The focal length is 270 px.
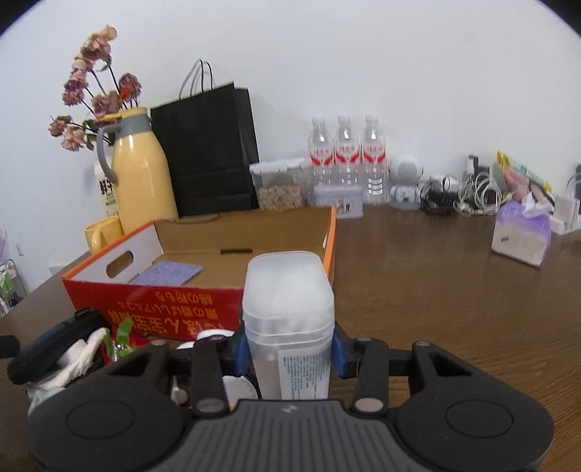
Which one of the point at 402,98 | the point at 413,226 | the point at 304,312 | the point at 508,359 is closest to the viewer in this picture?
the point at 304,312

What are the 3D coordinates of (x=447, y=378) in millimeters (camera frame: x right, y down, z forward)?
(43, 32, 61)

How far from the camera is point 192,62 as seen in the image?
21.90 inches

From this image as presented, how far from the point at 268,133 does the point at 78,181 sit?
768 millimetres

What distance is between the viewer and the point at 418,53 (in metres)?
0.47

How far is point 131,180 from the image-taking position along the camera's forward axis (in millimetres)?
469

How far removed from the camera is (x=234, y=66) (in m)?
0.56

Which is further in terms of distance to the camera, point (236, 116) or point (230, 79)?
point (230, 79)

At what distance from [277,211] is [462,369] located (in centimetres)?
35.6

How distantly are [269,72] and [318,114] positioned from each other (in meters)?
0.17

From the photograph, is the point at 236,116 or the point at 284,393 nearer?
the point at 284,393

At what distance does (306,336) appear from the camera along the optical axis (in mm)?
101

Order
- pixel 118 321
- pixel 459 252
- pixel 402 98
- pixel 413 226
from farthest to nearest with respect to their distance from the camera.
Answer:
pixel 402 98 > pixel 413 226 > pixel 459 252 > pixel 118 321

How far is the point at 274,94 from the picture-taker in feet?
1.91

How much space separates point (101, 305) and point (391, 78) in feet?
2.40

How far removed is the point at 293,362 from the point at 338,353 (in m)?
0.02

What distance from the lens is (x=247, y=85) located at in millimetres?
578

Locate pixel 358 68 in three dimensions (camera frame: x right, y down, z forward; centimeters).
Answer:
(16.5, -47.5, 52.1)

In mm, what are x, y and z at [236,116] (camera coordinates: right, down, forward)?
(-117, -313, 510)

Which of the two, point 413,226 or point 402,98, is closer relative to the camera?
point 413,226

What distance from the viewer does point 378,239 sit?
0.44 metres

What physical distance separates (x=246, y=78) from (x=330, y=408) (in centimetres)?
73.1

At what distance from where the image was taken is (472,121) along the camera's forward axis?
519 millimetres
